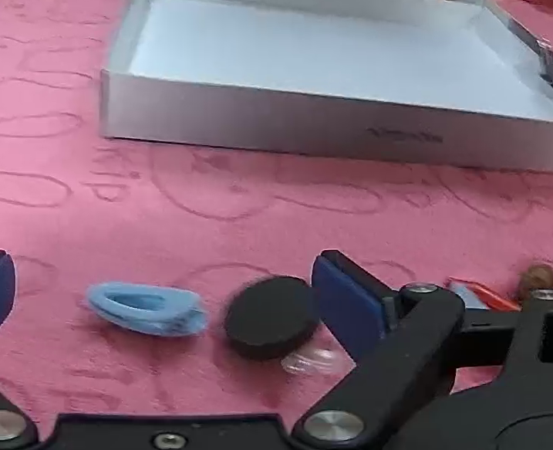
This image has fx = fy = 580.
As far as I can tell, point 484,63 is 42.0cm from the camera.
Point 430,179 is at a depth of 28.8cm.
Point 422,217 sits 26.3cm from the camera.
From the viewpoint of this photo, point 375,65 is 38.4cm away.
